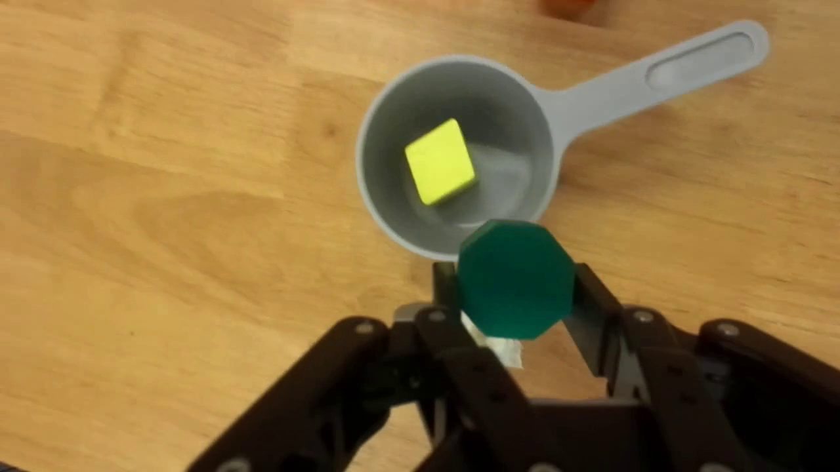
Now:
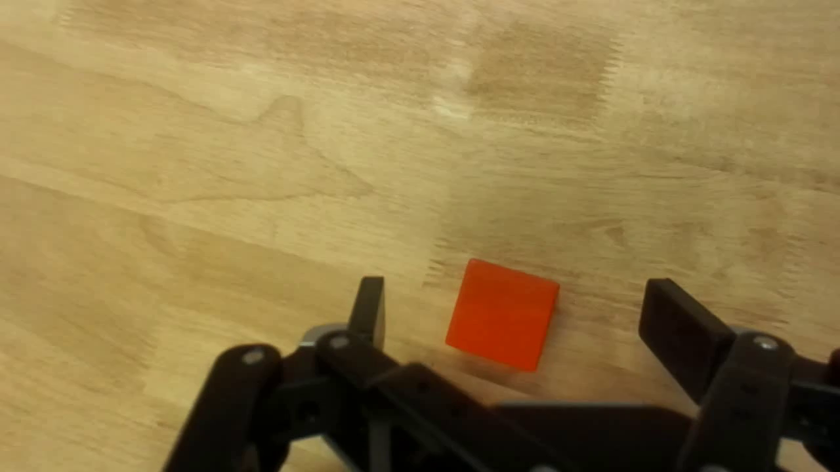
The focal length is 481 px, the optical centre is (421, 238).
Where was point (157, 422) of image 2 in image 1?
[303, 85]
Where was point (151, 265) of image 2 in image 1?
out of view
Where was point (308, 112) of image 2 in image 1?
out of view
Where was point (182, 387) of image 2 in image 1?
[319, 56]
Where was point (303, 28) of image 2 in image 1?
out of view
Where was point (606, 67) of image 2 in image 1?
out of view
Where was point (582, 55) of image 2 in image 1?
out of view
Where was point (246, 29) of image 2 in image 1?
out of view
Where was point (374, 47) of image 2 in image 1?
out of view
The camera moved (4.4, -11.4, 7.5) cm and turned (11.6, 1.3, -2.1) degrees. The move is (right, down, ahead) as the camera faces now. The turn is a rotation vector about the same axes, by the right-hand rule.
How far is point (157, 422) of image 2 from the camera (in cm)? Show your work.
Match in image 1: (303, 85)
Lens distortion: small
Without the rotation = (303, 85) rotated by (-11.6, -1.3, 2.1) degrees = (300, 182)
Disparity in y = 182 - 422 = -240 px
Pixels from centre = 182 - 238 = -56 px
Depth = (focal length * move down - pixels from centre * move ahead) / disparity = (481 * (-11.4) - (-56) * 7.5) / (-240) = (-5483.4 - (-420)) / (-240) = -5063.4 / (-240) = 21.1 cm
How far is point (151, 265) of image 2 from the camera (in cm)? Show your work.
Match in image 1: out of view, so can't triangulate
Estimated depth ~ 22.3 cm
